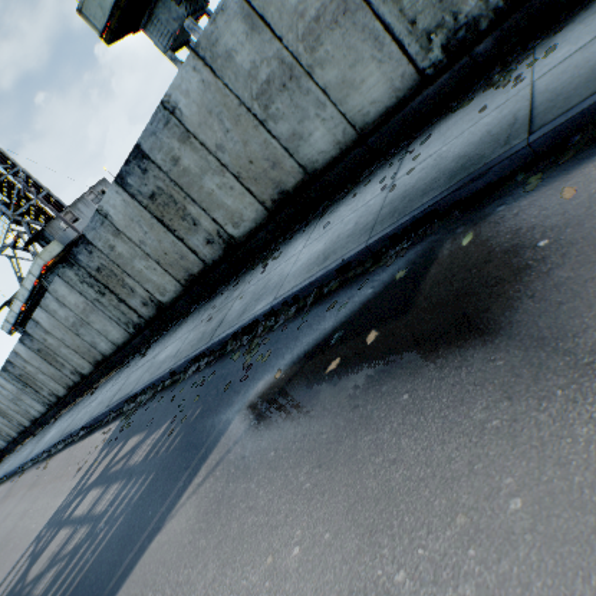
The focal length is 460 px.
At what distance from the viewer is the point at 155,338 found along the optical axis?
44.7 feet

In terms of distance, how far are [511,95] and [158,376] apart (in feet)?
24.8

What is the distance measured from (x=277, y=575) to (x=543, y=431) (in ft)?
5.99

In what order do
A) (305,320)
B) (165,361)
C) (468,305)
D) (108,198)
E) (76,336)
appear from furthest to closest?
(76,336)
(108,198)
(165,361)
(305,320)
(468,305)

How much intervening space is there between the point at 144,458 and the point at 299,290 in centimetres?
352

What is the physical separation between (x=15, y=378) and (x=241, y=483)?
20.8 m

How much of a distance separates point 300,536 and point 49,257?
3078cm

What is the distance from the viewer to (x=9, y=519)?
12.1 m

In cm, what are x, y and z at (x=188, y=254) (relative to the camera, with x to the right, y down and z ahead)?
(-268, -100, 1105)

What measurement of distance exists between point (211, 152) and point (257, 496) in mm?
7074

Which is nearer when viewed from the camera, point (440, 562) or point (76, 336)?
point (440, 562)

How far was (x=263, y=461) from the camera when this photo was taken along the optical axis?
4033 mm

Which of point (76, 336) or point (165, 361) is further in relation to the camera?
point (76, 336)

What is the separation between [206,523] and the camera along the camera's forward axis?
396 centimetres

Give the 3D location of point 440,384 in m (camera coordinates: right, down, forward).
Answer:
(0.93, 0.59, 3.11)

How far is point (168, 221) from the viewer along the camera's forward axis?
1057cm

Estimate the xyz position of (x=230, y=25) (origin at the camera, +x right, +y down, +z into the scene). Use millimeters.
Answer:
(-1088, -4170, 7491)

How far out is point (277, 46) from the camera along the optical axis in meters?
7.47

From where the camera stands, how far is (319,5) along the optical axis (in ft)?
22.8

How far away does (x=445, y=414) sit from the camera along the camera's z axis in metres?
2.86

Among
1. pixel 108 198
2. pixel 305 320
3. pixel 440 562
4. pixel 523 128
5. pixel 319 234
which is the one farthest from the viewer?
pixel 108 198

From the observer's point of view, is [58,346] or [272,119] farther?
[58,346]

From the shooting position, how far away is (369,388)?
12.1 feet
